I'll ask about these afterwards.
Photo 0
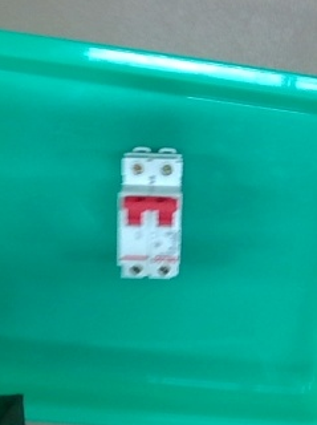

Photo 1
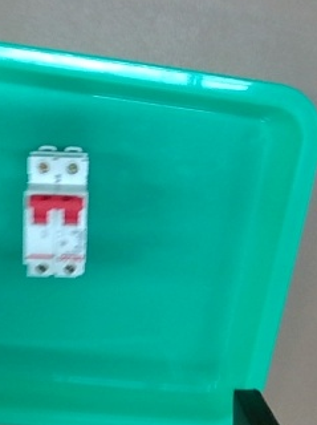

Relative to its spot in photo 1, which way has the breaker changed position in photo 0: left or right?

right

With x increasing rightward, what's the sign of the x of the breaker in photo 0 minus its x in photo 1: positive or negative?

positive

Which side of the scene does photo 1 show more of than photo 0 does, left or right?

right

